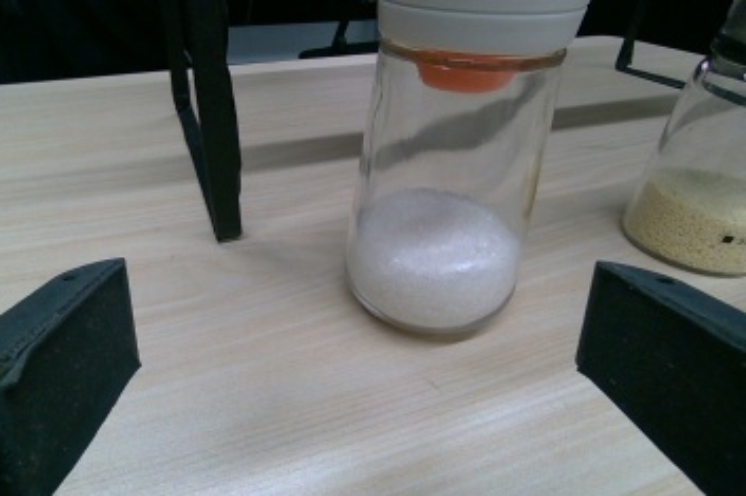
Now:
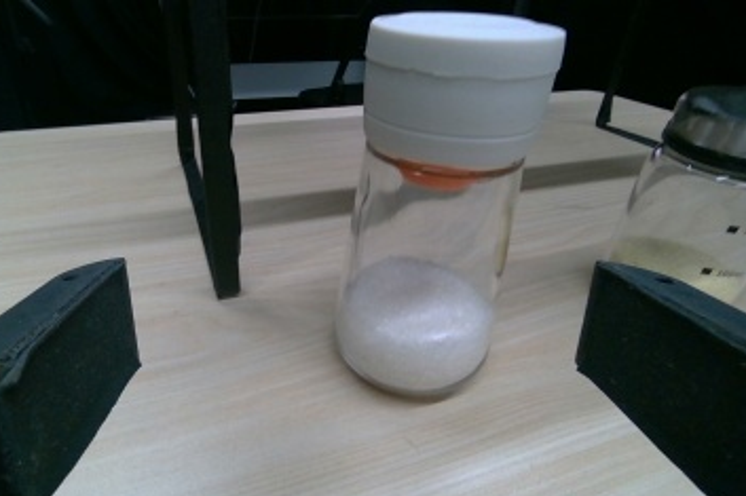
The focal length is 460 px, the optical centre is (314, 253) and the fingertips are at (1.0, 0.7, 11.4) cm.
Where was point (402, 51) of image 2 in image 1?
out of view
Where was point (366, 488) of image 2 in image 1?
[385, 430]
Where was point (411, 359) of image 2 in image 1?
[431, 292]
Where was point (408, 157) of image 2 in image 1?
[433, 46]
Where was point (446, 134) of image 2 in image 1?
[481, 11]
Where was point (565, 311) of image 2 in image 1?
[592, 249]
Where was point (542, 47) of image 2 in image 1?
out of view
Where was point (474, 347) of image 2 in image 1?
[501, 278]
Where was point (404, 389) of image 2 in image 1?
[424, 327]
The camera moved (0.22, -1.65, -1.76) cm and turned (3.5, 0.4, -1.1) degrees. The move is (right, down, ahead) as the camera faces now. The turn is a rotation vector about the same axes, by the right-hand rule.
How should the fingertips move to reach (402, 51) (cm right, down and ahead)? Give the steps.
In image 1: out of view, so can't triangulate
Estimated depth ≈ 12.5 cm
Right of the camera = (x - centre x) · depth / focal length = (402 - 314) · 12.5 / 460 = 2.4 cm
Down from the camera = (y - centre y) · depth / focal length = (51 - 253) · 12.5 / 460 = -5.5 cm
Offset = (right, down, depth) - fingertips = (2.4, -5.5, 12.5) - (1.0, 0.7, 11.4) = (1.4, -6.2, 1.1) cm
Would closing now pinch that exact spot? no
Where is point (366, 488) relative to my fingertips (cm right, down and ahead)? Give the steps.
In image 1: (385, 430)
Lens distortion: small
Without the rotation = (385, 430) rotated by (-3.5, -0.4, 1.1) degrees = (380, 464)
Parallax in y = 464 - 488 = -24 px
Pixels from centre = 464 - 253 = 211 px
Depth = (focal length · move down - pixels from centre · move ahead) / parallax = (460 · (-1.65) - 211 · (-1.76)) / (-24) = (-759 - (-371.36)) / (-24) = -387.64 / (-24) = 16.2 cm
Right of the camera = (x - centre x) · depth / focal length = (366 - 314) · 16.2 / 460 = 1.8 cm
Down from the camera = (y - centre y) · depth / focal length = (488 - 253) · 16.2 / 460 = 8.3 cm
Offset = (right, down, depth) - fingertips = (1.8, 8.3, 16.2) - (1.0, 0.7, 11.4) = (0.8, 7.6, 4.8) cm
Would closing now pinch that exact spot? no
